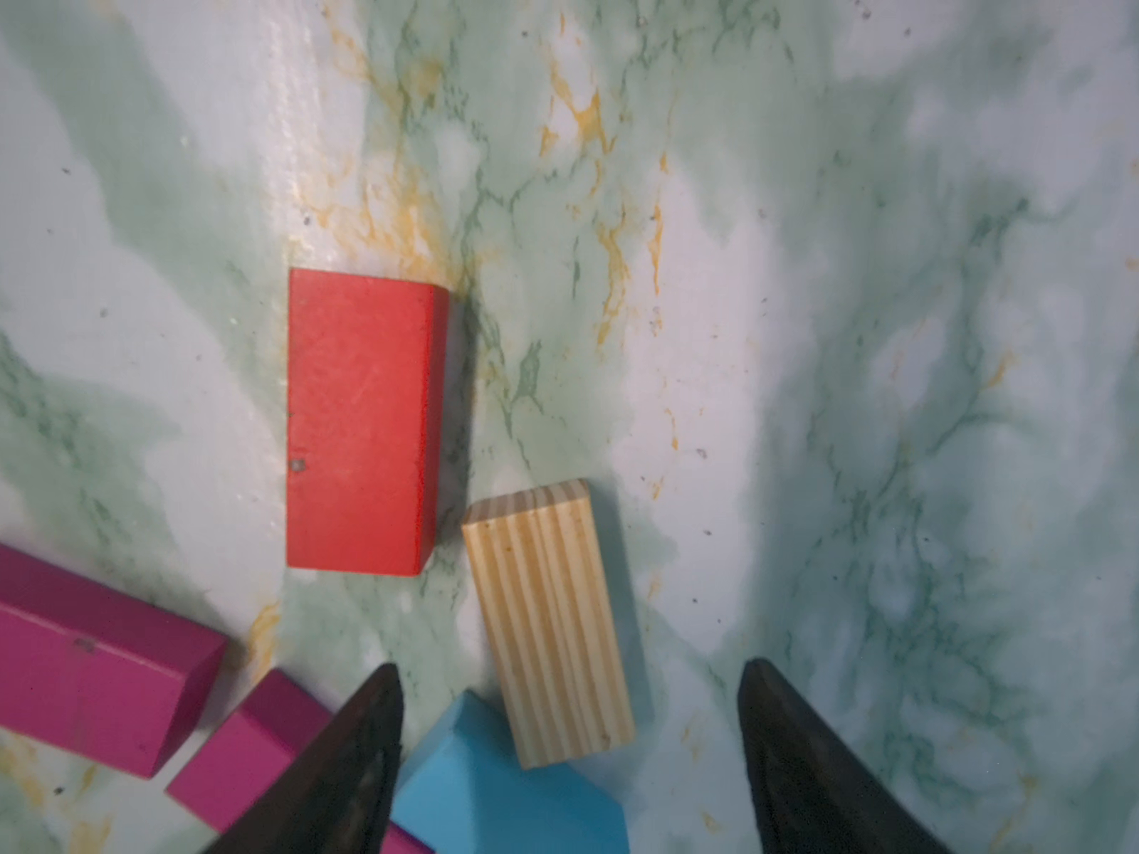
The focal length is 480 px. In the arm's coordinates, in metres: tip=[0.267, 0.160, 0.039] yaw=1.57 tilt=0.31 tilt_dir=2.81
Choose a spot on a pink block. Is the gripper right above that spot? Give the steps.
Pink block: pixel (17, 645)
Spot straight below the gripper: (554, 638)
Offset right in the picture ≈ -0.116 m
Offset up in the picture ≈ 0.003 m
Picture right, in the arm's axes = (cos(yaw), sin(yaw)) = (cos(1.57), sin(1.57)) = (0.001, 1.000)
Picture up, in the arm's axes = (-sin(yaw), cos(yaw)) = (-1.000, 0.001)
Move = offset right * picture right + offset up * picture up = -0.116 * (0.001, 1.000) + 0.003 * (-1.000, 0.001) = (-0.003, -0.116) m
Goal = tip + move = (0.267, 0.160) + (-0.003, -0.116) = (0.264, 0.044) m
Length of the move = sqrt((-0.003)^2 + (-0.116)^2) = 0.116 m
Lined up (within 0.02 m)? 0.116 >= 0.02, so no
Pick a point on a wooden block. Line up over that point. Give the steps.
Wooden block: pixel (529, 531)
Spot straight below the gripper: (554, 638)
Offset right in the picture ≈ -0.005 m
Offset up in the picture ≈ 0.024 m
Picture right, in the arm's axes = (cos(yaw), sin(yaw)) = (cos(1.57), sin(1.57)) = (0.001, 1.000)
Picture up, in the arm's axes = (-sin(yaw), cos(yaw)) = (-1.000, 0.001)
Move = offset right * picture right + offset up * picture up = -0.005 * (0.001, 1.000) + 0.024 * (-1.000, 0.001) = (-0.024, -0.005) m
Goal = tip + move = (0.267, 0.160) + (-0.024, -0.005) = (0.243, 0.155) m
Length of the move = sqrt((-0.024)^2 + (-0.005)^2) = 0.025 m
Already lined up (within 0.02 m)? 0.025 >= 0.02, so no
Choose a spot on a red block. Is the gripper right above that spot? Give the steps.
Red block: pixel (369, 327)
Spot straight below the gripper: (554, 638)
Offset right in the picture ≈ -0.037 m
Offset up in the picture ≈ 0.066 m
Picture right, in the arm's axes = (cos(yaw), sin(yaw)) = (cos(1.57), sin(1.57)) = (0.001, 1.000)
Picture up, in the arm's axes = (-sin(yaw), cos(yaw)) = (-1.000, 0.001)
Move = offset right * picture right + offset up * picture up = -0.037 * (0.001, 1.000) + 0.066 * (-1.000, 0.001) = (-0.066, -0.037) m
Goal = tip + move = (0.267, 0.160) + (-0.066, -0.037) = (0.201, 0.123) m
Length of the move = sqrt((-0.066)^2 + (-0.037)^2) = 0.076 m
Lined up (within 0.02 m)? 0.076 >= 0.02, so no
